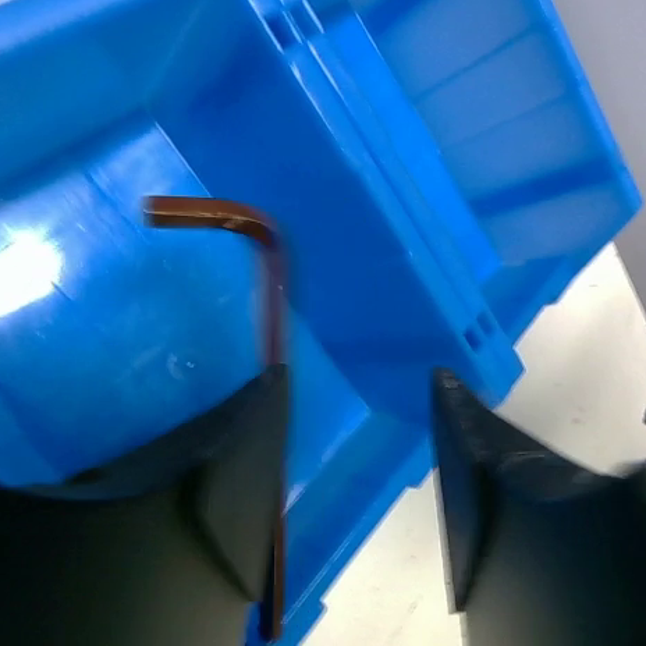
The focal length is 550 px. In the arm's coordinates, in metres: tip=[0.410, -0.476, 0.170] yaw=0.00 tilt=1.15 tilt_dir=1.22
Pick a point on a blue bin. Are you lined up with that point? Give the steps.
Blue bin: pixel (309, 99)
Where the gripper would land if lowered vertically: (188, 385)
Error right in the picture: about 0.000 m
Error up in the picture: about 0.096 m
Picture right, in the arm's axes = (cos(yaw), sin(yaw)) = (cos(0.00), sin(0.00)) = (1.000, 0.000)
Picture up, in the arm's axes = (-sin(yaw), cos(yaw)) = (0.000, 1.000)
Move = error right * picture right + error up * picture up = 0.000 * (1.000, 0.000) + 0.096 * (0.000, 1.000) = (0.000, 0.096) m
Goal = tip + move = (0.410, -0.476) + (0.000, 0.096) = (0.410, -0.380) m
Length of the move = sqrt(0.000^2 + 0.096^2) = 0.096 m
Lined up (within 0.02 m)? 0.096 >= 0.02, so no
